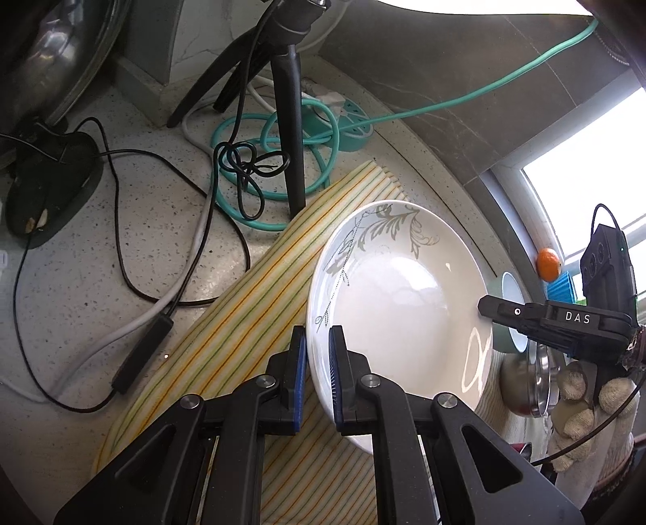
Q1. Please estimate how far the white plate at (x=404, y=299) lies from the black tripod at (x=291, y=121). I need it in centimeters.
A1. Just about 15.9 cm.

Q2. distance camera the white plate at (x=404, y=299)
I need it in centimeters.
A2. Its depth is about 18.5 cm.

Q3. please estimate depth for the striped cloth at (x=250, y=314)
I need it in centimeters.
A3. Somewhere near 16.2 cm.

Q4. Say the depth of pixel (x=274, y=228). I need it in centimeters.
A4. I'd estimate 21.0 cm.

